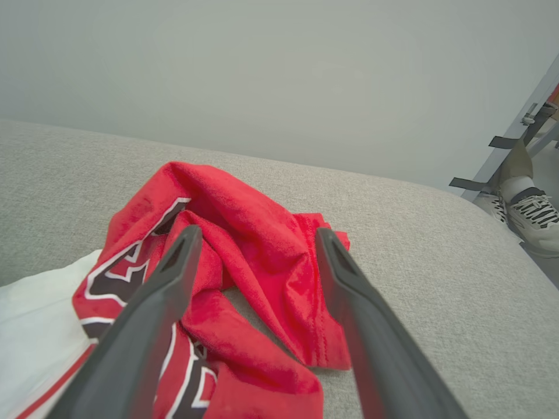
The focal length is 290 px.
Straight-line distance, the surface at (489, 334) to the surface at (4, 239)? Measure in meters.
Approx. 0.358 m

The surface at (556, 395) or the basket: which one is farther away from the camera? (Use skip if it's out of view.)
skip

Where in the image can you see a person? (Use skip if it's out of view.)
(538, 219)

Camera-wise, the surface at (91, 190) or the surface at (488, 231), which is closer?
The surface at (91, 190)

